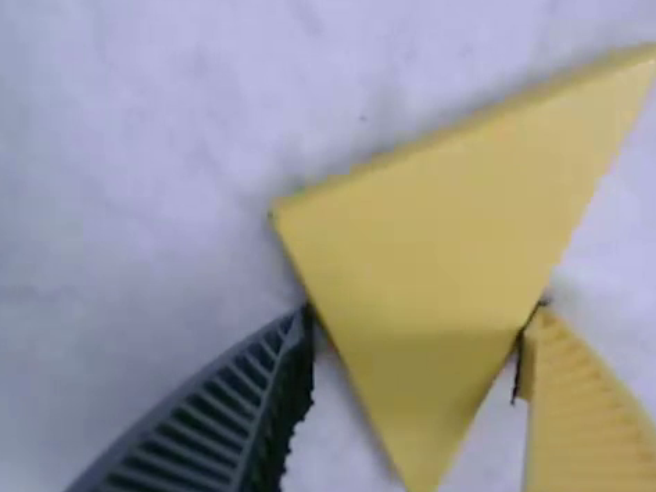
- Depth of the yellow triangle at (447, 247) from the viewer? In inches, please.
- 4.1 in.
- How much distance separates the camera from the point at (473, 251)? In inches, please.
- I'd say 4.2 in.
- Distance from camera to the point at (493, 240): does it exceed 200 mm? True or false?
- false
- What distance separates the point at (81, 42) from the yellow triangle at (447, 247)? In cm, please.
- I get 7.0 cm.
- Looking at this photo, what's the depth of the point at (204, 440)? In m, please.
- Roughly 0.092 m.
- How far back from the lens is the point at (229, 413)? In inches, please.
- About 3.8 in from the camera.
